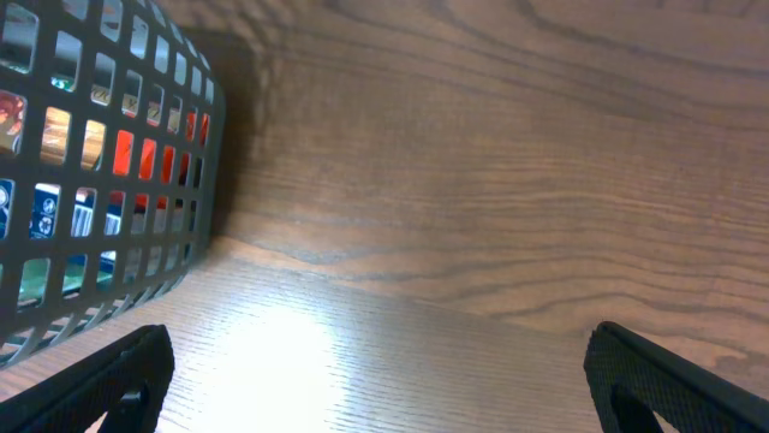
How much more forward travel do the fingers need to be level with the basket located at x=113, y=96? I need it in millimeters. Roughly is fine. Reply in plain English.
Only counting the approach direction, the basket is forward of the fingertip plane by 149 millimeters.
Is the basket left or right of the gripper, and by how much? I need it in millimeters. Roughly is fine. Reply in plain English.
I need to move sideways to line up with the basket, and the move is 149 millimeters to the left.
up or down in the cam view to aim at the basket
Reply in plain English.
To be aimed dead at the basket, I should move in my camera view up.
